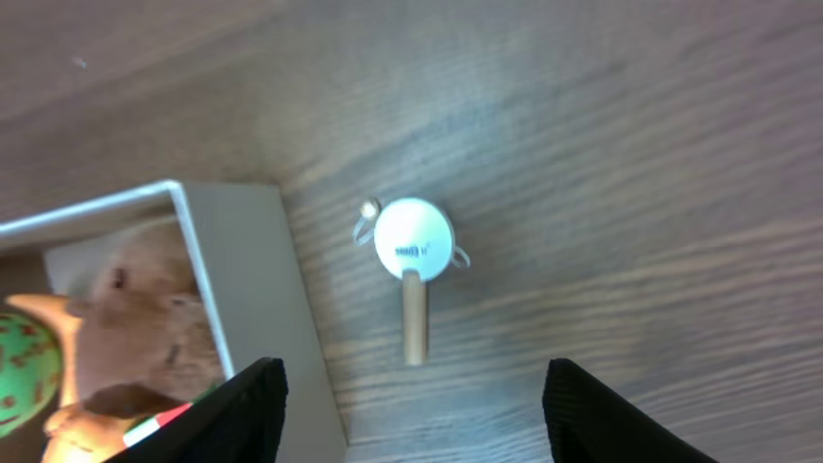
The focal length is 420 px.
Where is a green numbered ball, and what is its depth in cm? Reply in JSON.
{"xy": [30, 349], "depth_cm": 21.2}
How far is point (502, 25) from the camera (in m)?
0.252
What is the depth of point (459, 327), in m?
0.269
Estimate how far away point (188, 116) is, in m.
0.278
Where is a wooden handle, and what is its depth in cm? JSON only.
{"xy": [416, 304], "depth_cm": 25.7}
